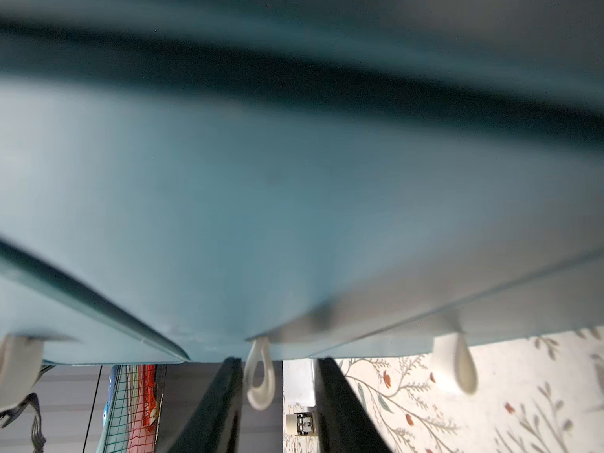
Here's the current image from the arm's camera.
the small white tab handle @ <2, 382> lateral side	Left.
